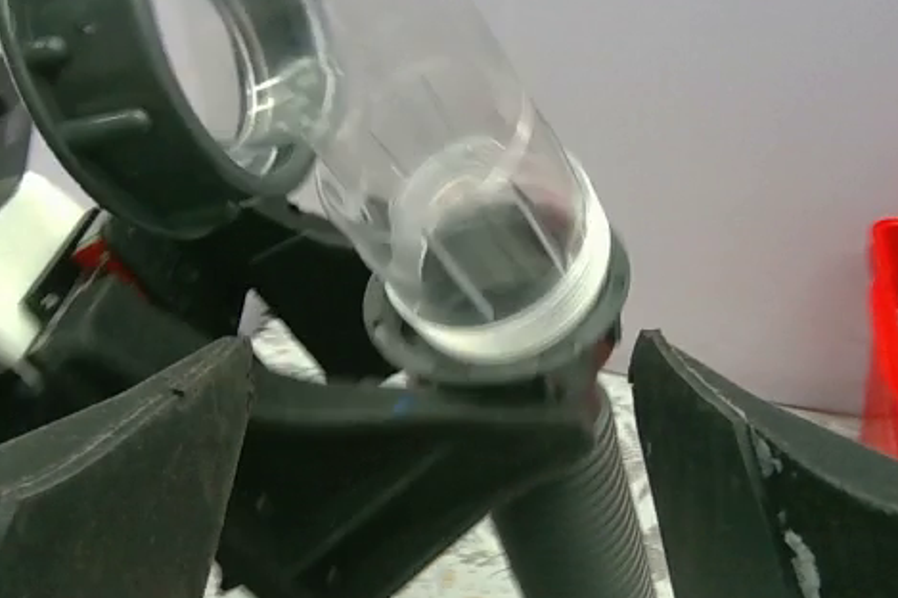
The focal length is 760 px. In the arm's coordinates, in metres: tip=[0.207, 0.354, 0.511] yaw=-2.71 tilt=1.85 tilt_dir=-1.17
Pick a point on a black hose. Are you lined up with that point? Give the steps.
Black hose: at (573, 539)
Spot straight below the gripper: (455, 473)
Error right in the image ≈ 0.028 m
Error up in the image ≈ 0.013 m (as if seen from straight overhead; perspective puts the point's pixel below the landing spot)
Image right, in the arm's axes = (cos(yaw), sin(yaw)) = (cos(-2.71), sin(-2.71)) = (-0.908, -0.418)
Image up, in the arm's axes = (-sin(yaw), cos(yaw)) = (0.418, -0.908)
Move = error right × image right + error up × image up = 0.028 × (-0.908, -0.418) + 0.013 × (0.418, -0.908) = (-0.020, -0.024) m
Target = tip + move = (0.207, 0.354) + (-0.020, -0.024) = (0.187, 0.330) m
Distance to move = √((-0.020)² + (-0.024)²) = 0.031 m
Lined up (within 0.02 m)? 0.031 ≥ 0.02, so no
